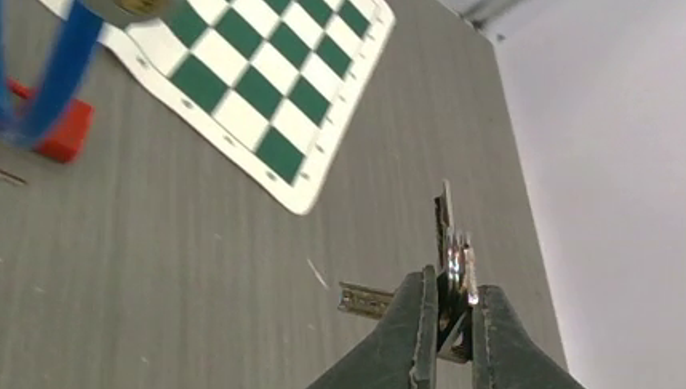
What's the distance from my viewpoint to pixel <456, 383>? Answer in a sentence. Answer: The depth is 55.0 cm.
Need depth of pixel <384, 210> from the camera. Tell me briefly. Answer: About 58.7 cm from the camera.
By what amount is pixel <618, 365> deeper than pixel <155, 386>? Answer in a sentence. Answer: I'd say 28.4 cm.
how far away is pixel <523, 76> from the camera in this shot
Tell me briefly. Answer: About 88.5 cm from the camera.
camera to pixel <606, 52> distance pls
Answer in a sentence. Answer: I'd say 79.6 cm.
